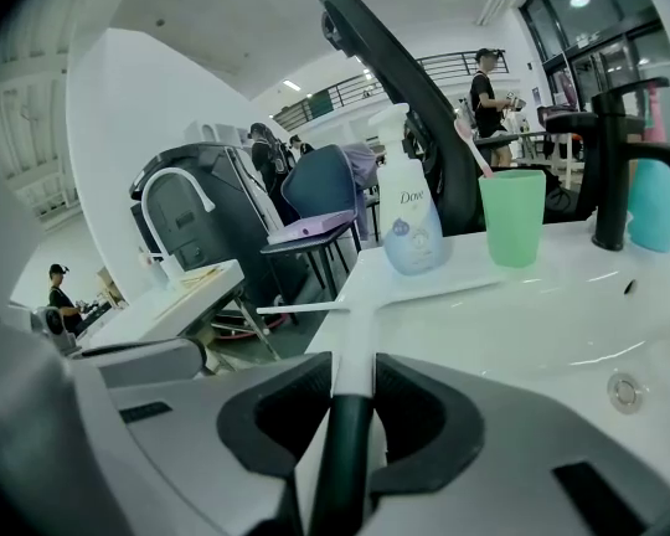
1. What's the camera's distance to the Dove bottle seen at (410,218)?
Approximately 6.6 inches.
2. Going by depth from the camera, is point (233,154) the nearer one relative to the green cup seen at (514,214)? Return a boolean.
false
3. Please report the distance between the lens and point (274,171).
Somewhere near 70.1 inches.
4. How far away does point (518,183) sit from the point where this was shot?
Estimated at 4.3 inches.
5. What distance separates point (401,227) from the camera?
Point (401,227) sits about 6.8 inches away.
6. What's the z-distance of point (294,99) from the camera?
Maybe 181.5 inches.
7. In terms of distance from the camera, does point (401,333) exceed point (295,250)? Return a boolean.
false
